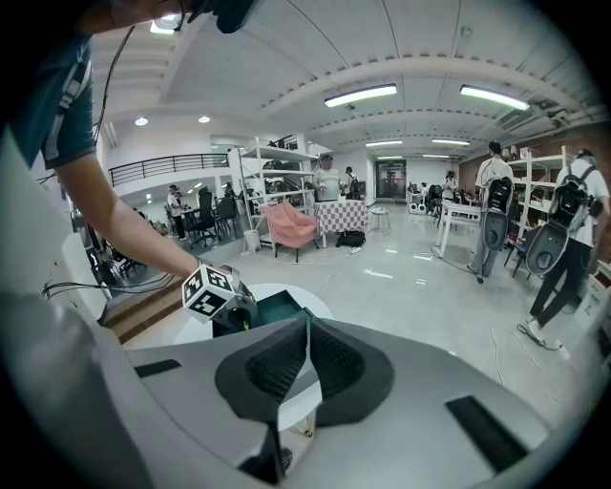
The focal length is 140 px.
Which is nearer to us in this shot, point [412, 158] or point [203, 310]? Point [203, 310].
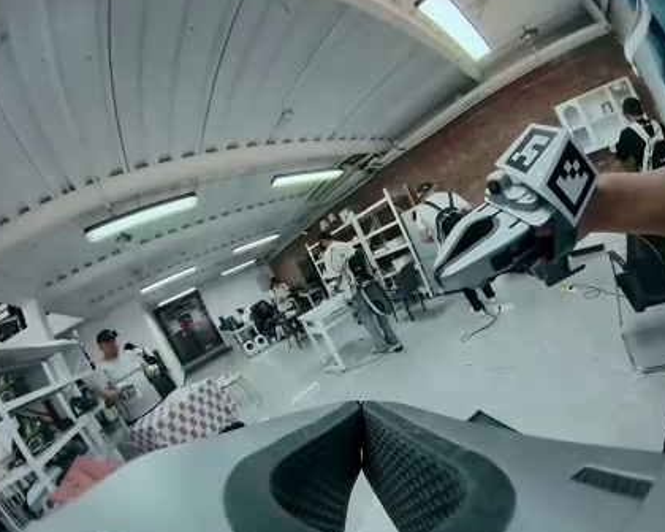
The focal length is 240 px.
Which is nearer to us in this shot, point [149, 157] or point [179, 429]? Point [179, 429].
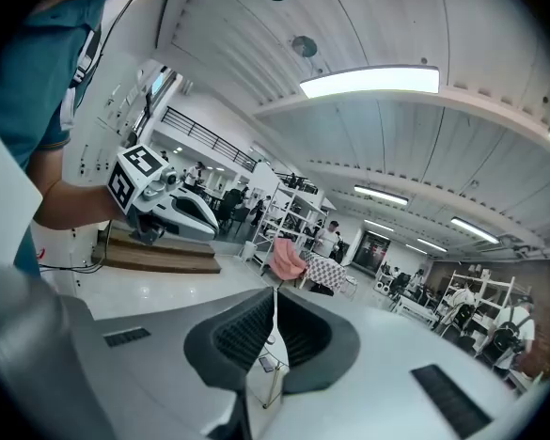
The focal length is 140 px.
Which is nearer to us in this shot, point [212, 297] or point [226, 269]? Point [212, 297].
